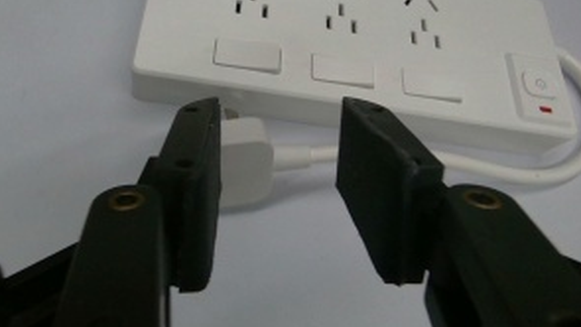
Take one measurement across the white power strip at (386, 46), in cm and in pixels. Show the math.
Actual size ≈ 20.9 cm
Edges: (144, 11), (559, 71)
Size in the image = √((559 - 144)² + (71 - 11)²) = 419 px
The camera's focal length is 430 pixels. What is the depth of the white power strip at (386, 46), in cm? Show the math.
Depth = focal length × actual size / size in the image = 430 × 20.9 / 419 = 21.4 cm
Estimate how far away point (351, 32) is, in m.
0.207
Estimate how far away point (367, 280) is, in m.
0.185
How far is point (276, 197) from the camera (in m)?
0.193
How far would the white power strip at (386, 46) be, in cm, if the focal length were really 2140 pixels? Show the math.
Depth = focal length × actual size / size in the image = 2140 × 20.9 / 419 = 106.7 cm
